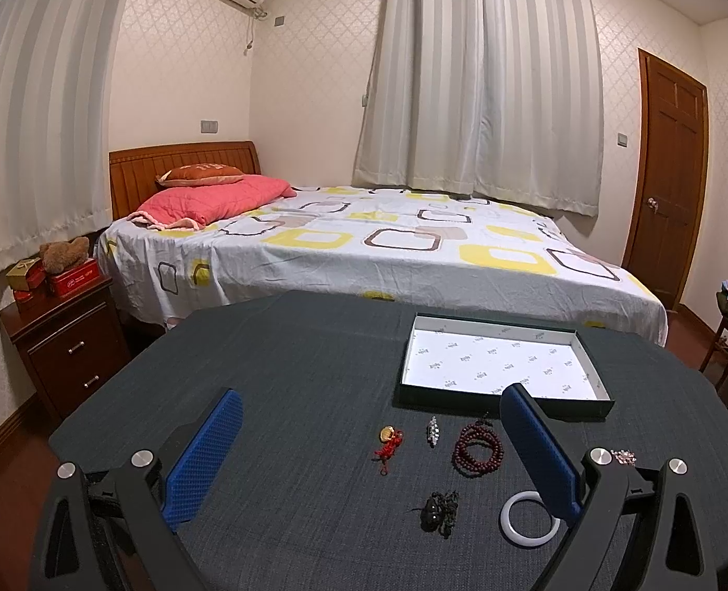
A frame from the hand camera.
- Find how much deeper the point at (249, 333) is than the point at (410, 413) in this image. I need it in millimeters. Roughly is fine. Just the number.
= 180
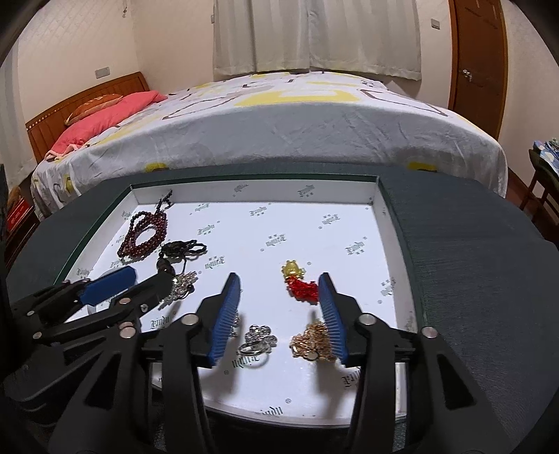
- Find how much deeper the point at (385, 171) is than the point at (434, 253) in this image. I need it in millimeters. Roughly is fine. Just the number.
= 144
